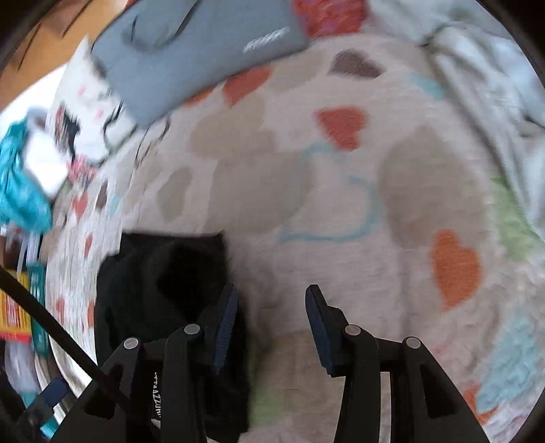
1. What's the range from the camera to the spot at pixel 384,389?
10.6 cm
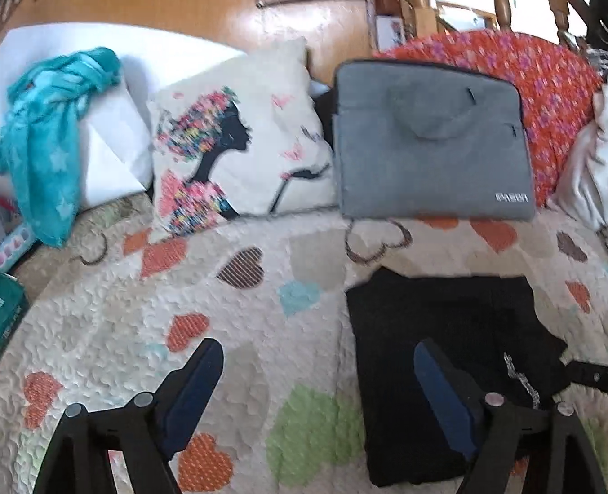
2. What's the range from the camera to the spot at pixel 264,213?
46.8 cm
